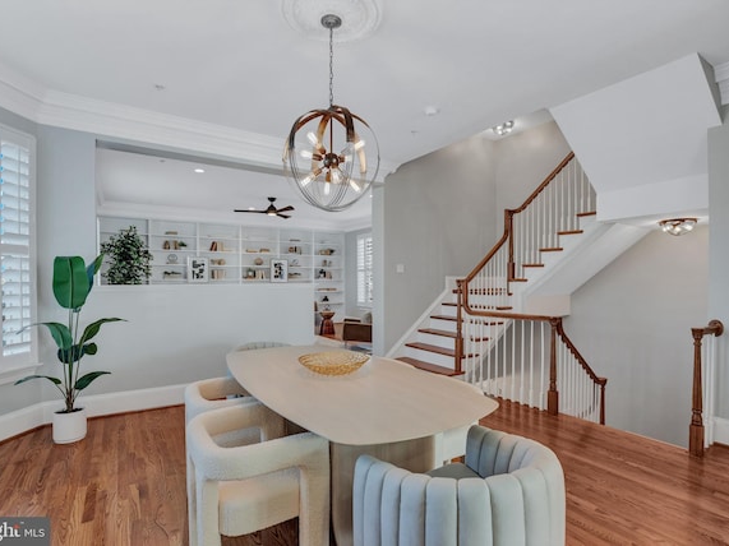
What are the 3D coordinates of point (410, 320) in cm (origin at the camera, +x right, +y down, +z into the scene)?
(64, 66, 569)

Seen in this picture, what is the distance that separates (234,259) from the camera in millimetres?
9411

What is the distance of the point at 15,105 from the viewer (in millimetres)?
3258

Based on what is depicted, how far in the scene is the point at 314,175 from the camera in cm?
249

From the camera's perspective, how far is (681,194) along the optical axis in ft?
11.8

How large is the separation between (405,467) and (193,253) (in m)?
8.18

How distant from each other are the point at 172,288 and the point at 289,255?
6056mm

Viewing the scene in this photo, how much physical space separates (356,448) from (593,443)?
2.23 m

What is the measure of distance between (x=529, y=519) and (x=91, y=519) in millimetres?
2232

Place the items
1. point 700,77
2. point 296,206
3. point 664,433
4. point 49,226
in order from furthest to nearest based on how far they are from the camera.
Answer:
1. point 296,206
2. point 664,433
3. point 49,226
4. point 700,77

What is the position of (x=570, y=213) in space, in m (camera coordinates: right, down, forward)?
(2.57, -0.74, 5.13)

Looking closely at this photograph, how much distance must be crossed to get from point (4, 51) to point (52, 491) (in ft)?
9.43

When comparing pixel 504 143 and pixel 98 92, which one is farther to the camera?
pixel 504 143

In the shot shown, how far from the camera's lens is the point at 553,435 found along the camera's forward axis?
327 centimetres

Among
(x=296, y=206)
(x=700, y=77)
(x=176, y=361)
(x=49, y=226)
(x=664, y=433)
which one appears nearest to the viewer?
(x=700, y=77)

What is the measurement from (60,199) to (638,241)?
647cm

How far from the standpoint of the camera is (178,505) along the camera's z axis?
2.33 metres

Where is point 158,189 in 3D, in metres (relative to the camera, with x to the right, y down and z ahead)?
(-3.40, -1.38, 6.89)

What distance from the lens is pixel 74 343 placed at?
3520 millimetres

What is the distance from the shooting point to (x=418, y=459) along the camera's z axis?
1.87 metres

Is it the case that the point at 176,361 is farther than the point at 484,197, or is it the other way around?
the point at 484,197

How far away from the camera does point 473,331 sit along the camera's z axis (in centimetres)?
515
